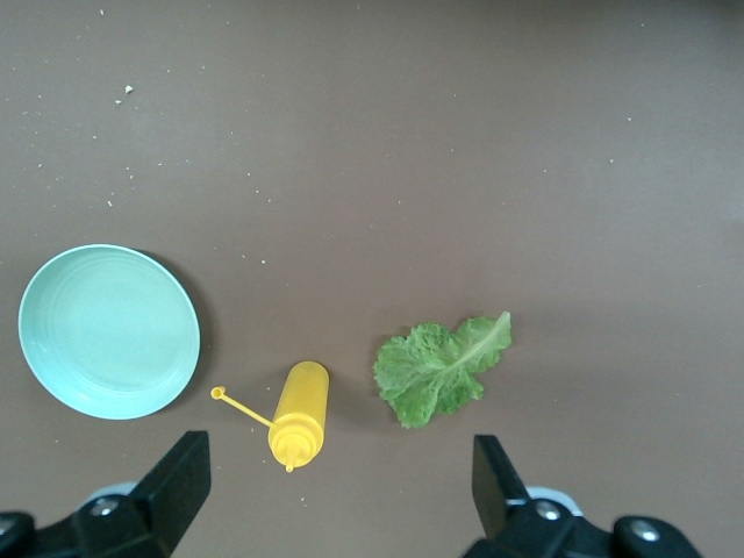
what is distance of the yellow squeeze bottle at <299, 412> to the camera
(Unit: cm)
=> 39.0cm
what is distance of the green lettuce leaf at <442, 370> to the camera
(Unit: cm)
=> 50.3cm
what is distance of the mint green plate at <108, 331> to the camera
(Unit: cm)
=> 51.1cm
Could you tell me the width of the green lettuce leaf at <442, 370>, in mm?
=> 106mm
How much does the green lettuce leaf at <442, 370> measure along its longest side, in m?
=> 0.162m
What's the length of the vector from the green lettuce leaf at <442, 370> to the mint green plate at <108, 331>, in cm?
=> 38.2cm
